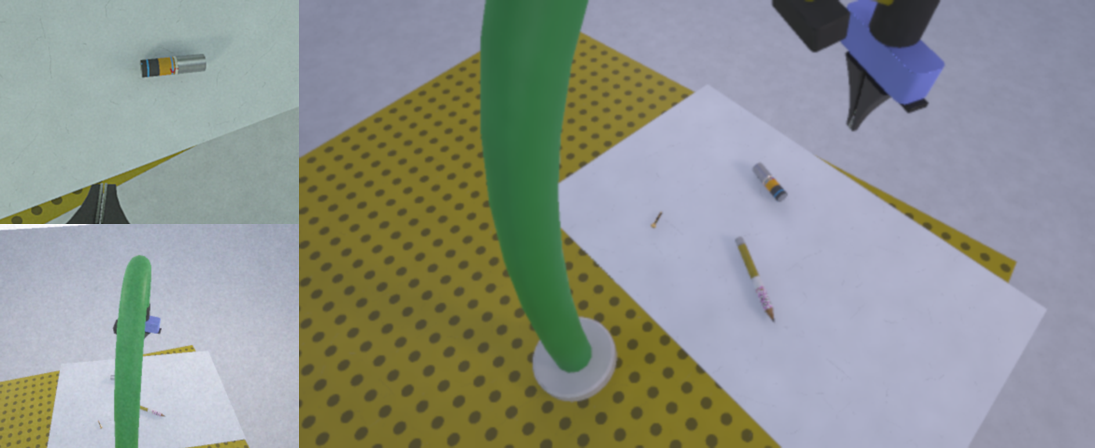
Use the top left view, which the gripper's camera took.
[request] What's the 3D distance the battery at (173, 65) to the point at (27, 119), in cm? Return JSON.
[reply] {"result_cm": 16.5}
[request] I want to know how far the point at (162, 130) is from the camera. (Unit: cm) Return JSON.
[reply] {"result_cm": 33.6}
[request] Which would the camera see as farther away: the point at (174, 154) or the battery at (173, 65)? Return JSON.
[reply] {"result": "point at (174, 154)"}
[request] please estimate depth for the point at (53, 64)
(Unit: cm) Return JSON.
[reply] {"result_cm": 29.8}
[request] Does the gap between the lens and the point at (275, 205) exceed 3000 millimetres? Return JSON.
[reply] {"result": false}
